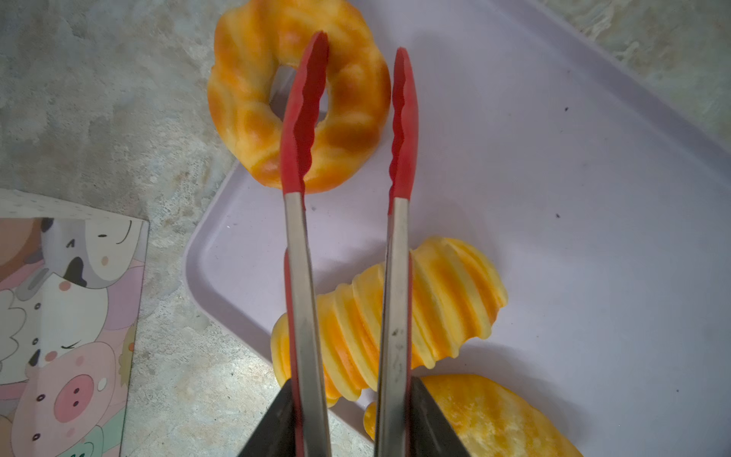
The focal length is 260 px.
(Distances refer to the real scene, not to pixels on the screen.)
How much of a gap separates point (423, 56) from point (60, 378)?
292 mm

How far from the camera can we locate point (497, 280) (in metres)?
0.143

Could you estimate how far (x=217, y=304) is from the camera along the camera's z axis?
0.189 m

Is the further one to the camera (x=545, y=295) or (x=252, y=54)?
(x=545, y=295)

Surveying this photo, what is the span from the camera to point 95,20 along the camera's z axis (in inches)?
7.30

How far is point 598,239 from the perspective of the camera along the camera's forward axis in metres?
0.167

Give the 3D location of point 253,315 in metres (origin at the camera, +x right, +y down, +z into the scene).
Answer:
(-0.073, 0.048, 0.191)

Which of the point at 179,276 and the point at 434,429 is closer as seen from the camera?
the point at 434,429

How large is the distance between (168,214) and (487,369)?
0.255 m

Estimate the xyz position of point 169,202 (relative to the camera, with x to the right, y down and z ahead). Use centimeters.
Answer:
(-13.7, -3.1, 19.2)

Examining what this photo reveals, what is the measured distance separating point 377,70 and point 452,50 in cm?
6.1

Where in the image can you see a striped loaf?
(446, 301)

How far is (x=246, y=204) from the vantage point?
183 millimetres

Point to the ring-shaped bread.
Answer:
(253, 118)

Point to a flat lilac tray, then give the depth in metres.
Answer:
(554, 198), 0.167 metres

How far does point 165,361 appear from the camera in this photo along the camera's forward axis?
203mm

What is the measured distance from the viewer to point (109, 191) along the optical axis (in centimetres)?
19.5

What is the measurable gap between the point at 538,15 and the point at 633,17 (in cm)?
6.0

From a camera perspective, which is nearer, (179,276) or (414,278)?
(414,278)

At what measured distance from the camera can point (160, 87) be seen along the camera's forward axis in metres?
0.186
